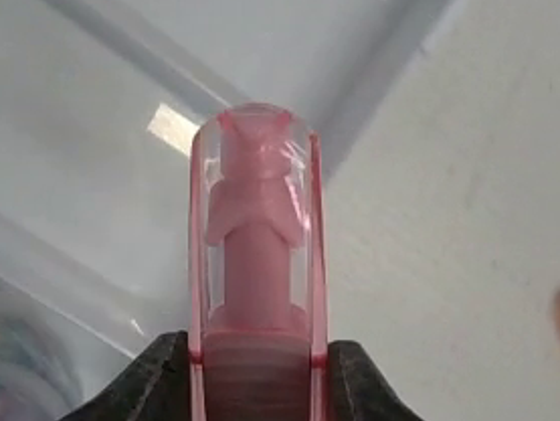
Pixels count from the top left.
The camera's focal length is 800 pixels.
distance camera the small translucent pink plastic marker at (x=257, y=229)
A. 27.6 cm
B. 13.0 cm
B
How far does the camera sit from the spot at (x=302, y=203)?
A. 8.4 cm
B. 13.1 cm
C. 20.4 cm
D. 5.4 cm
B
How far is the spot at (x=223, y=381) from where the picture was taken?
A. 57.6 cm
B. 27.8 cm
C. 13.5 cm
C
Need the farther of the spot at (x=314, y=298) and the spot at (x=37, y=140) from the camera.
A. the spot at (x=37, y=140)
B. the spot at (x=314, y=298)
A
